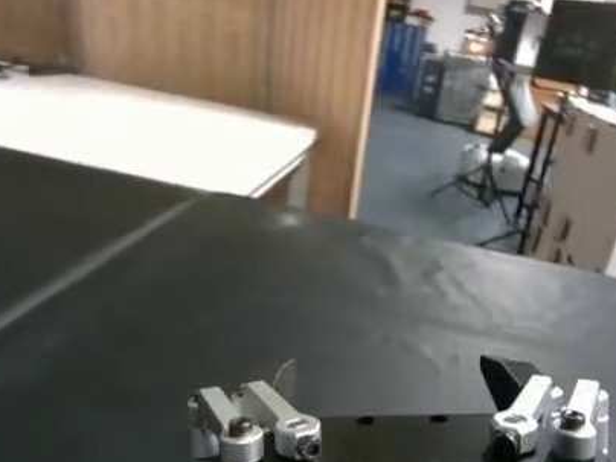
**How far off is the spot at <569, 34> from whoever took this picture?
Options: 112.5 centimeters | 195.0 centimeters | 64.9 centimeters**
195.0 centimeters

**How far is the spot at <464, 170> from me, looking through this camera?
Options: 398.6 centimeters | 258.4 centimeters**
398.6 centimeters

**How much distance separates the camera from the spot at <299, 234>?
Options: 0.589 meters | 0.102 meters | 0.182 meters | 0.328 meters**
0.589 meters

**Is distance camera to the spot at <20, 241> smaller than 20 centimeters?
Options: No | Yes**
No

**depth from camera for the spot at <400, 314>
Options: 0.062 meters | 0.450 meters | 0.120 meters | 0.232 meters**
0.450 meters

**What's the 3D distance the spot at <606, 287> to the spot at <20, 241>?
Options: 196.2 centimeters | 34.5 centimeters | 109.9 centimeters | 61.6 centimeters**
61.6 centimeters

